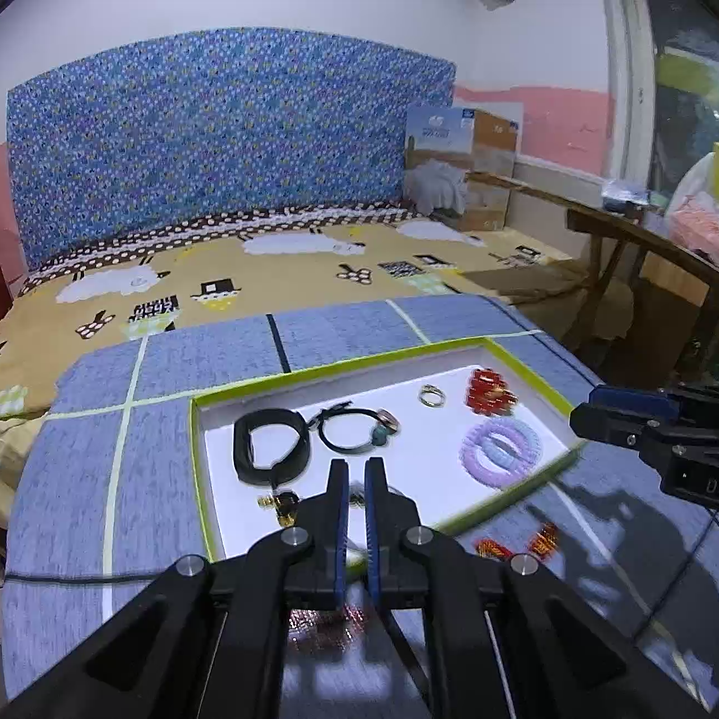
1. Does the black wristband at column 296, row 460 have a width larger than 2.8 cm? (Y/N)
Y
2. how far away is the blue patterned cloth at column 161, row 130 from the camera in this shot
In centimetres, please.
around 82.5 cm
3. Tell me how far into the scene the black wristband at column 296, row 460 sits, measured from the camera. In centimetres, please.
around 21.4 cm
